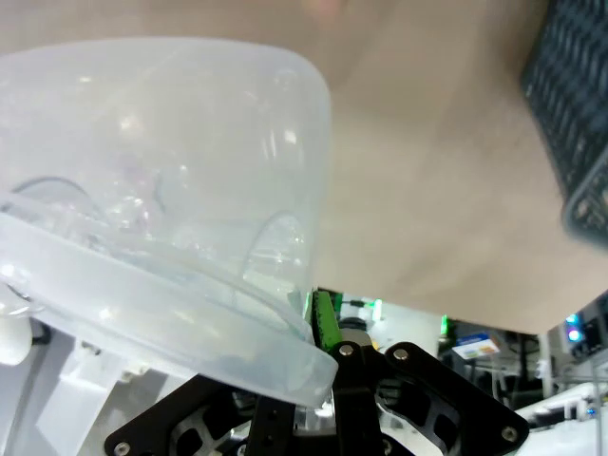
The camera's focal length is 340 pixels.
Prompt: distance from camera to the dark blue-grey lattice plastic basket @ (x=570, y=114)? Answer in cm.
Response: 14 centimeters

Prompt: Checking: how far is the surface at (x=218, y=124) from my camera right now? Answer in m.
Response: 0.24 meters

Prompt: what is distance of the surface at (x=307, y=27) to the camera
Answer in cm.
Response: 21 centimeters

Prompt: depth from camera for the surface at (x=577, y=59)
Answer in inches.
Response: 5 inches

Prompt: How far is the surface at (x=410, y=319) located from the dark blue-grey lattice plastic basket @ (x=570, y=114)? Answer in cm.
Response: 48 centimeters

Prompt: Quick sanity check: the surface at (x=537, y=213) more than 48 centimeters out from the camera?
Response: nope

